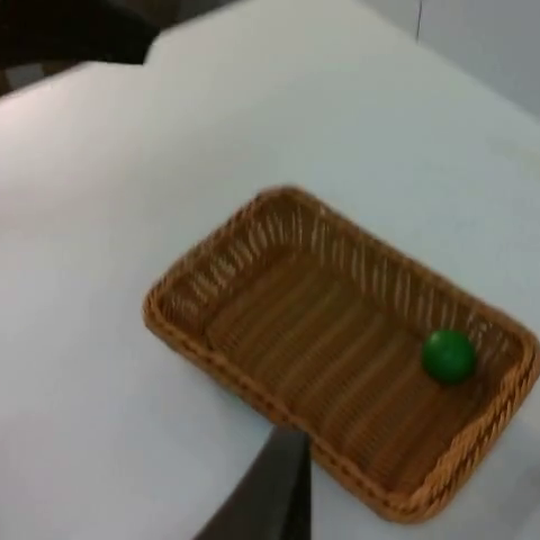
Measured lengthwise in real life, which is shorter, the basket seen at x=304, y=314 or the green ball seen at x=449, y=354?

The green ball

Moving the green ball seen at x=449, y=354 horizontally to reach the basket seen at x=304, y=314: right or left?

Left

